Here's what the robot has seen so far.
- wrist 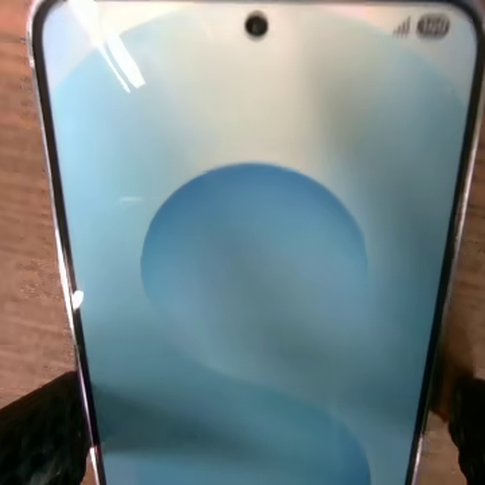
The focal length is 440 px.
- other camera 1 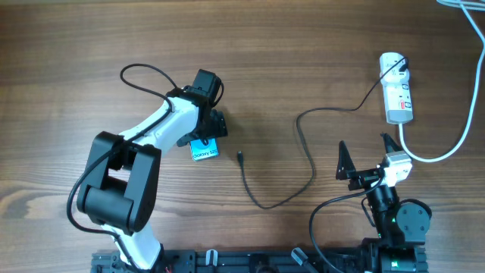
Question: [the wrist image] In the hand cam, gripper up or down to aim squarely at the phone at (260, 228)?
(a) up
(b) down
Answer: a

